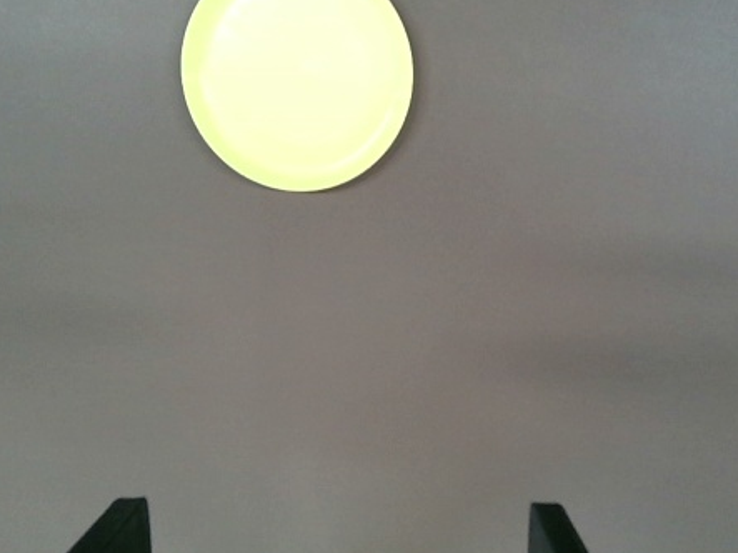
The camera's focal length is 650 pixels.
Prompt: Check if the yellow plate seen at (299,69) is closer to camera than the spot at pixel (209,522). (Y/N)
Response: Y

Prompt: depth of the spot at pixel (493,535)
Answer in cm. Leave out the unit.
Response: 64.8

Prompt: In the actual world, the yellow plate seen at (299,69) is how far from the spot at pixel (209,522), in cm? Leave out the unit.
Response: 45.4

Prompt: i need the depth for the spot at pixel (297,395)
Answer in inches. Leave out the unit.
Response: 24.2

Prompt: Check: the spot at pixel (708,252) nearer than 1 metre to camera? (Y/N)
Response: Y

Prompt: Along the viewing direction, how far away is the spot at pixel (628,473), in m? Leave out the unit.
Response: 0.621

